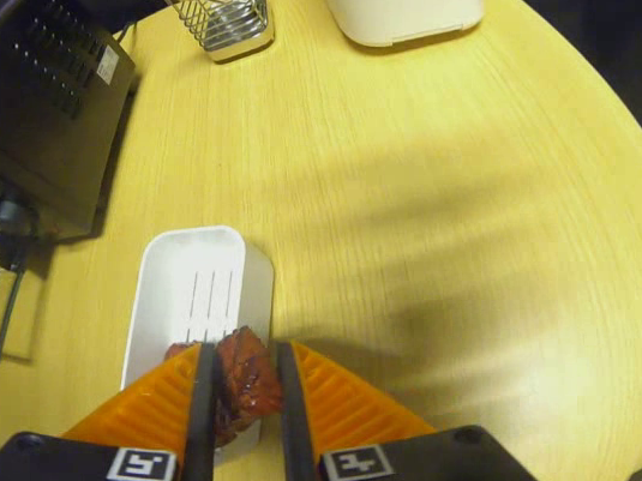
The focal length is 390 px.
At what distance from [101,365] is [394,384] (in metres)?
0.207

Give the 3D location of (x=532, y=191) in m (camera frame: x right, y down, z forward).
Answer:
(0.128, -0.028, 0.209)

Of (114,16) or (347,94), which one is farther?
(114,16)

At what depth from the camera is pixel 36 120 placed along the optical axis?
23.2cm

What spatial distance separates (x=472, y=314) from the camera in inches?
7.67

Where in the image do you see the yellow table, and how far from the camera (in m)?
[424,199], 0.231 m

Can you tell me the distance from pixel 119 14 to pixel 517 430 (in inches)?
32.56

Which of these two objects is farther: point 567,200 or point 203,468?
point 567,200

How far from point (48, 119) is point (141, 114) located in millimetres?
134

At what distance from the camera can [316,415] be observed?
10.1 centimetres

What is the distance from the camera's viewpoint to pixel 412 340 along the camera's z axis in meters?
0.200

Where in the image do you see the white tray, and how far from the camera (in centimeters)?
(196, 290), 23.4 centimeters

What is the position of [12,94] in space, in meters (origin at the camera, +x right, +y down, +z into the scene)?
(-0.226, -0.121, 0.206)

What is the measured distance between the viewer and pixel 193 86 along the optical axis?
1.167 feet

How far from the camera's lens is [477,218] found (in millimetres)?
216

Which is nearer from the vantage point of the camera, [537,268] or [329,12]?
[537,268]

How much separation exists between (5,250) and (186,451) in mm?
316

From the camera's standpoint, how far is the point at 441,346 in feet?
0.635

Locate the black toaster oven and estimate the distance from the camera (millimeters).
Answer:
(9, 109), 204 millimeters

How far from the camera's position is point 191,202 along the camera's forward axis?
0.290 metres
